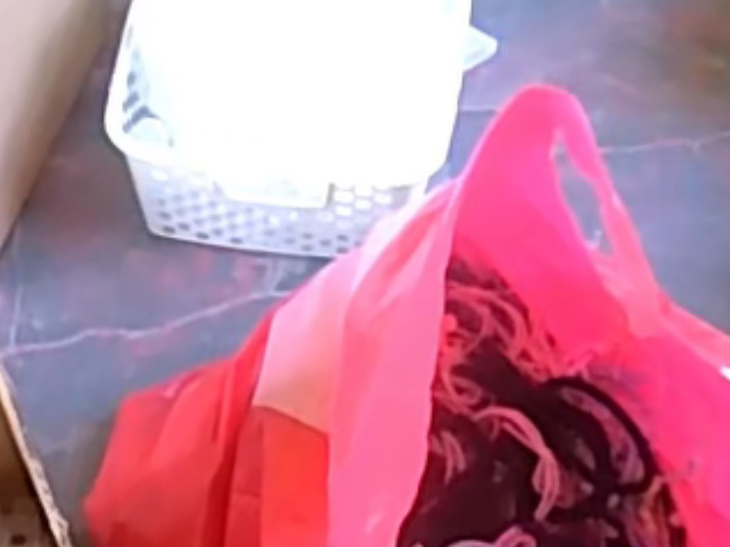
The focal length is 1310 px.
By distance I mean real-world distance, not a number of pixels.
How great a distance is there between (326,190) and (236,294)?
101 mm

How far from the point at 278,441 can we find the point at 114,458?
0.463 feet

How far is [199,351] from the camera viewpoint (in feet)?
2.427

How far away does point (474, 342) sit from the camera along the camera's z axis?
23.87 inches

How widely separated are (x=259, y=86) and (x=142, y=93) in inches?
2.68

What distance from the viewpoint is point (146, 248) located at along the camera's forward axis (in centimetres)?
79.6

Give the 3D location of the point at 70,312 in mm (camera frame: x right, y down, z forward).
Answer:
(-173, 23, 759)

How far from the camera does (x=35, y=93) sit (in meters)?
0.787

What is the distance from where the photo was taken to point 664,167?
818mm

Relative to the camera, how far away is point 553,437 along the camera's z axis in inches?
23.31

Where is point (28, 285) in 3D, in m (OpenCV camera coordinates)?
(-0.200, 0.007, 0.767)

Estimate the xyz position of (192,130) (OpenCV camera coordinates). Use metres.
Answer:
(-0.101, -0.083, 0.762)

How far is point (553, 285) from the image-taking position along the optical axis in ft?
2.101

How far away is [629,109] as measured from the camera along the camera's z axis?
87.7 centimetres

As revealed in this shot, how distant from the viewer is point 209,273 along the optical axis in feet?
2.572
